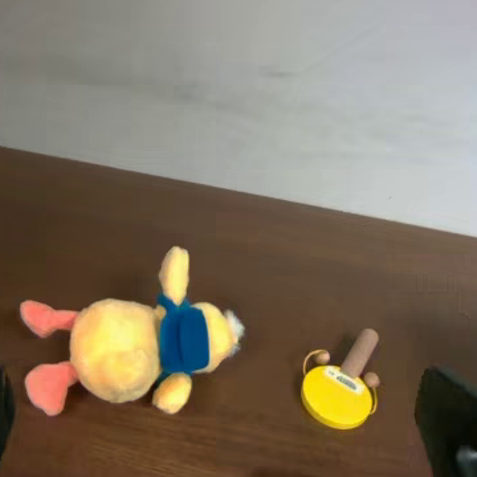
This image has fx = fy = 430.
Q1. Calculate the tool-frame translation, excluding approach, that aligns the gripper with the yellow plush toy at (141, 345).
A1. Move the gripper 0.048 m left and 0.107 m down.

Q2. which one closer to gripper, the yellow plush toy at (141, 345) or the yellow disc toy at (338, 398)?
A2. The closer one is the yellow plush toy.

